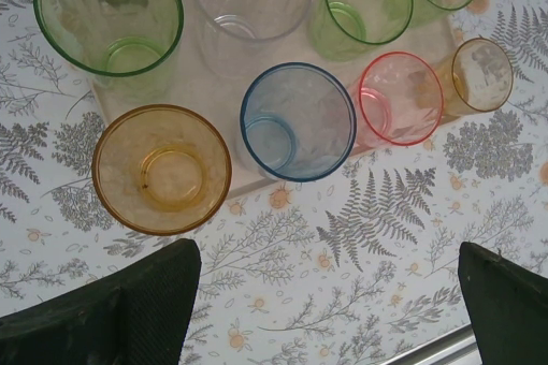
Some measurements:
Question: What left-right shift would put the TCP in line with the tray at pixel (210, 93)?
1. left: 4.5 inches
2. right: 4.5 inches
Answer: 1

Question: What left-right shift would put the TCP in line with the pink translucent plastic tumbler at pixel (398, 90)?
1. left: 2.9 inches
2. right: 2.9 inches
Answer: 2

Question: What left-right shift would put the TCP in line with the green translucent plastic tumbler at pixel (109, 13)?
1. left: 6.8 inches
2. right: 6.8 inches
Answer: 1

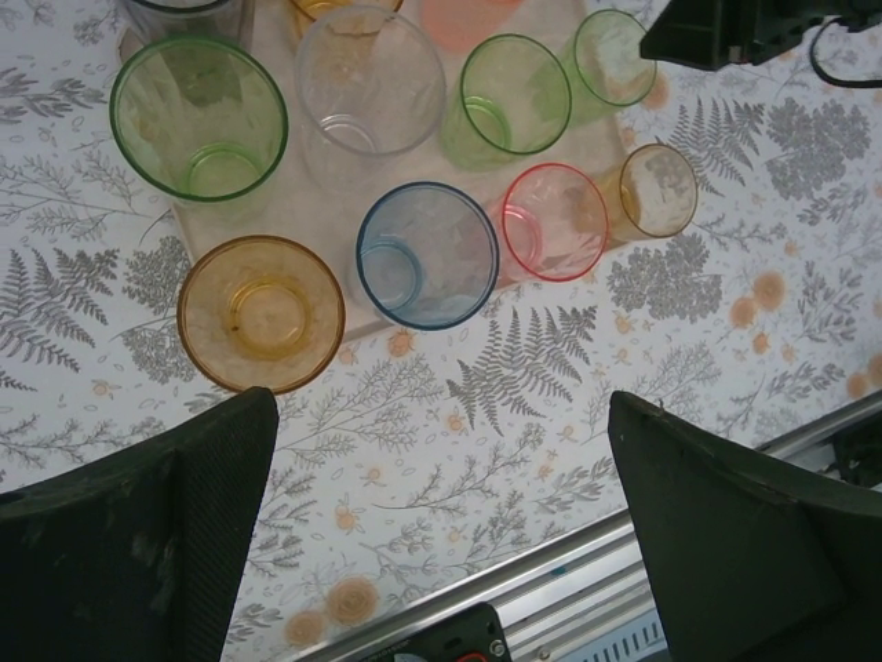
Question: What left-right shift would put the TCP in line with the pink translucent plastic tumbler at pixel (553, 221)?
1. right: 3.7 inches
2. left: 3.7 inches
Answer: 1

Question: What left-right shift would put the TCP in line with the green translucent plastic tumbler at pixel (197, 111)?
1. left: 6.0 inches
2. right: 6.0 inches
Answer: 1

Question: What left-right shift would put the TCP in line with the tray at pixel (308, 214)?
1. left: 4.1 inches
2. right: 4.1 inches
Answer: 1

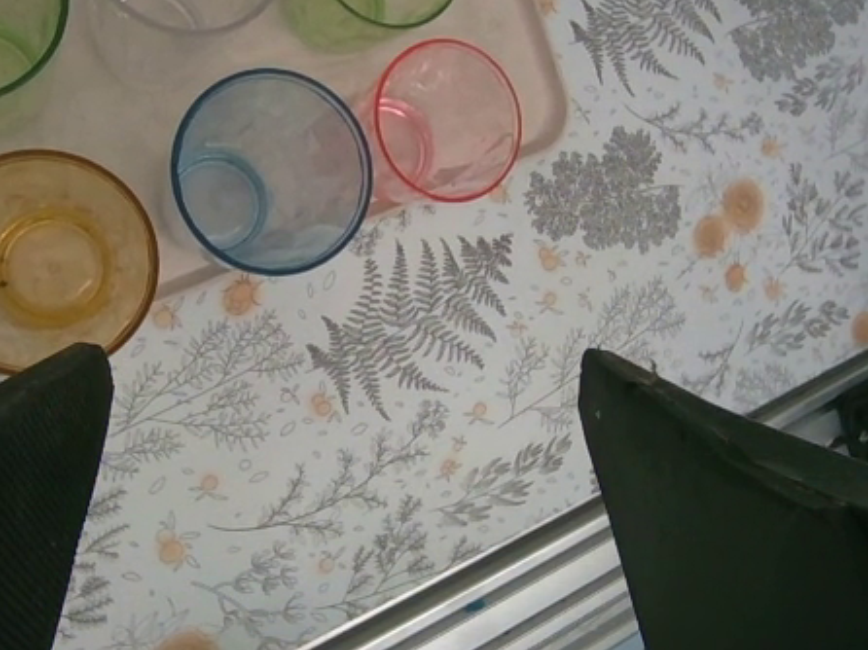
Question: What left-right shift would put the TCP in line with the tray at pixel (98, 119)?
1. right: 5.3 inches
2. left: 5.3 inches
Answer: 2

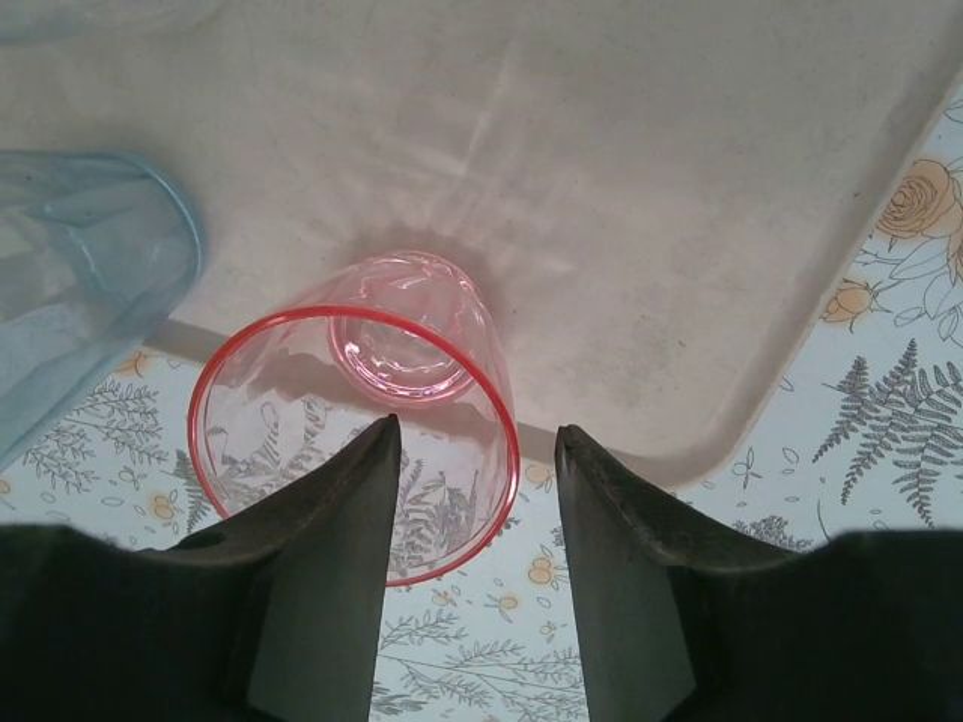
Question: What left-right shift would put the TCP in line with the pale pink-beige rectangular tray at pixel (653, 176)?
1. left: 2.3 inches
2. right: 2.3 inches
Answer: 2

